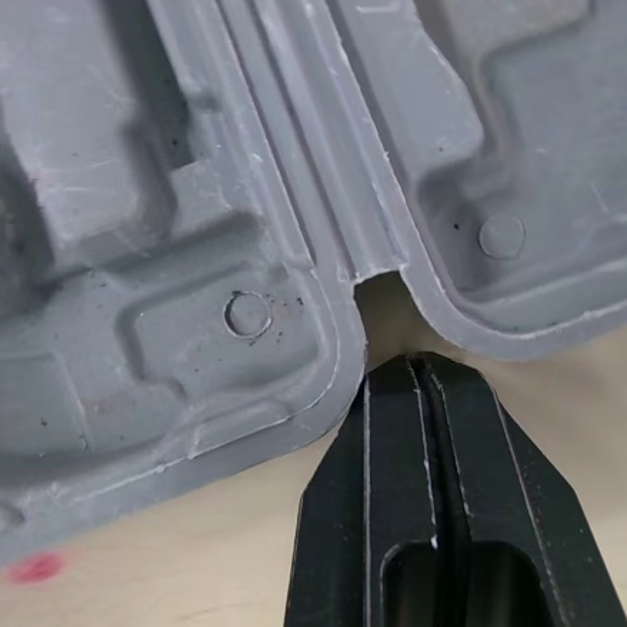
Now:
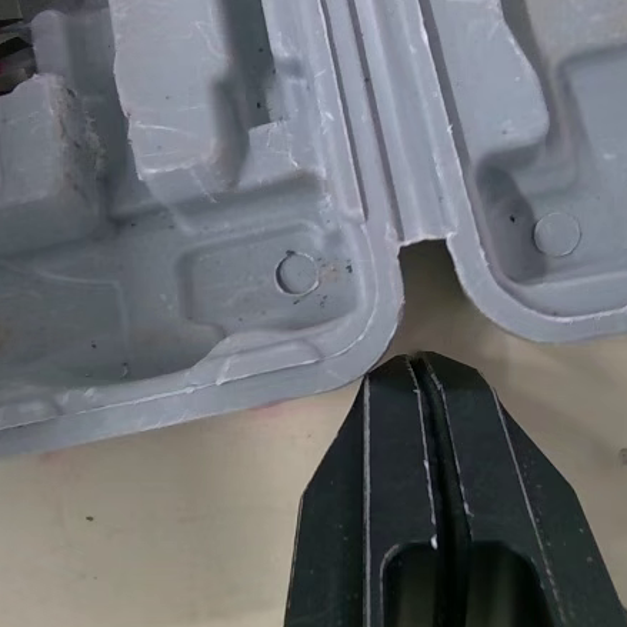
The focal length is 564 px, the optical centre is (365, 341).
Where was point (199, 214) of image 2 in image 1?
moved
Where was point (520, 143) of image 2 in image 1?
moved
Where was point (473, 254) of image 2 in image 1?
moved
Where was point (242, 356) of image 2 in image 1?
moved
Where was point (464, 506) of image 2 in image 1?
on the gripper
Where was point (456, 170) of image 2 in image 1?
moved
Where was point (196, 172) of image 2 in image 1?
moved
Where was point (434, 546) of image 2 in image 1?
on the gripper
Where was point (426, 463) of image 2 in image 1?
on the gripper
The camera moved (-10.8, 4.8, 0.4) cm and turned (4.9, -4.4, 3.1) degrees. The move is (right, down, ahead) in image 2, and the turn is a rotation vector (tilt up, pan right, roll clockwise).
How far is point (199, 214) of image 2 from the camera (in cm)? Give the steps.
Same point in image 1: it moved, so can't triangulate
Depth by eye ≈ 10.2 cm
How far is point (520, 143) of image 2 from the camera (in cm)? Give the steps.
Same point in image 1: it moved, so can't triangulate
Depth by eye ≈ 8.8 cm
